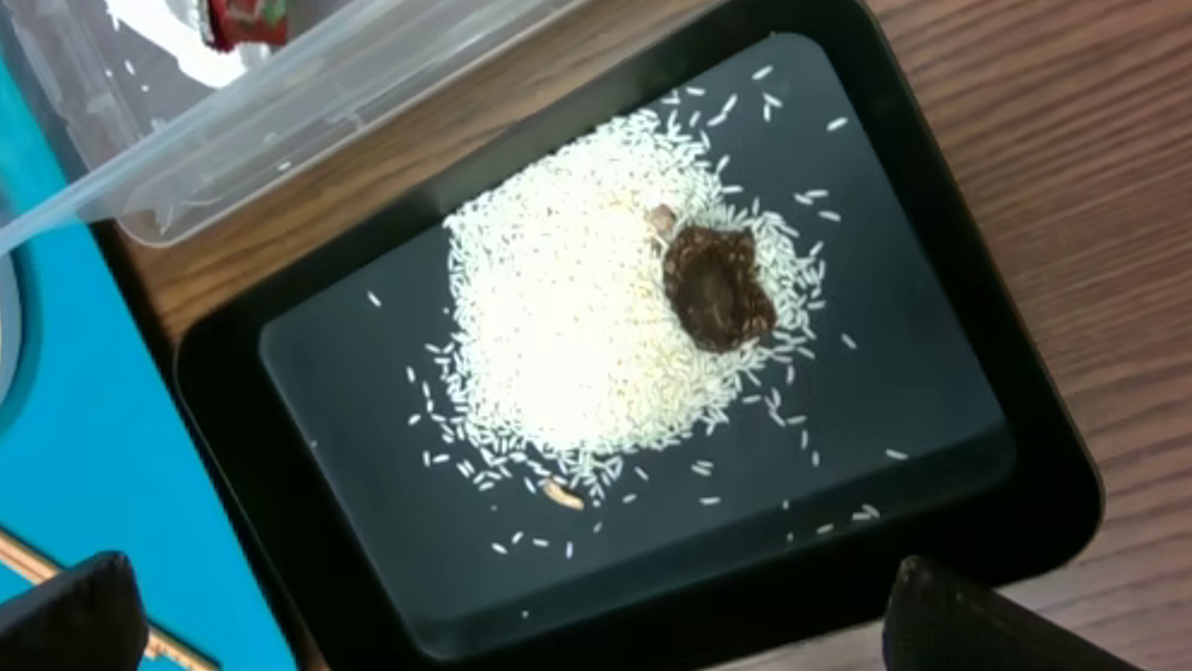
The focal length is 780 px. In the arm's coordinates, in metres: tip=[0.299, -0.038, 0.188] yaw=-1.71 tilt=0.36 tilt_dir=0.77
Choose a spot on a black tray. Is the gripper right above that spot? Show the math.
Black tray: at (472, 638)
Going straight down, the gripper lands at: (666, 303)
Offset right in the image ≈ -0.076 m
Offset up in the image ≈ -0.151 m
Image right, in the arm's axes = (cos(yaw), sin(yaw)) = (cos(-1.71), sin(-1.71)) = (-0.139, -0.990)
Image up, in the arm's axes = (-sin(yaw), cos(yaw)) = (0.990, -0.139)
Move = offset right * image right + offset up * image up = -0.076 * (-0.139, -0.990) + (-0.151) * (0.990, -0.139) = (-0.139, 0.096) m
Target = tip + move = (0.299, -0.038) + (-0.139, 0.096) = (0.160, 0.058) m
Distance to move = sqrt((-0.139)^2 + 0.096^2) = 0.169 m
Lined up (within 0.02 m)? 0.169 >= 0.02, so no
